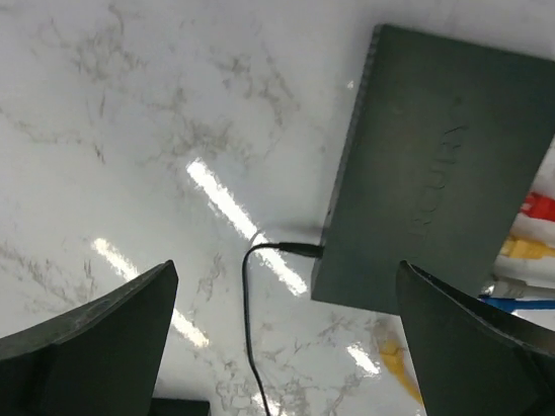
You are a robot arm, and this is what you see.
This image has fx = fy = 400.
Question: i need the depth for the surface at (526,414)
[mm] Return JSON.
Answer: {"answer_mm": 66}

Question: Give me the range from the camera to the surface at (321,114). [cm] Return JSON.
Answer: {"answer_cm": 22.3}

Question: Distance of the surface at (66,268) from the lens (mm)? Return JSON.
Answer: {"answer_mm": 279}

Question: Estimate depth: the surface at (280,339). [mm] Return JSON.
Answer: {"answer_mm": 291}

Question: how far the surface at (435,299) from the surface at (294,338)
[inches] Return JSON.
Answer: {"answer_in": 7.8}

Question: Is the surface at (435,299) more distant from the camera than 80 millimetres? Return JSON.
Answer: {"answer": true}

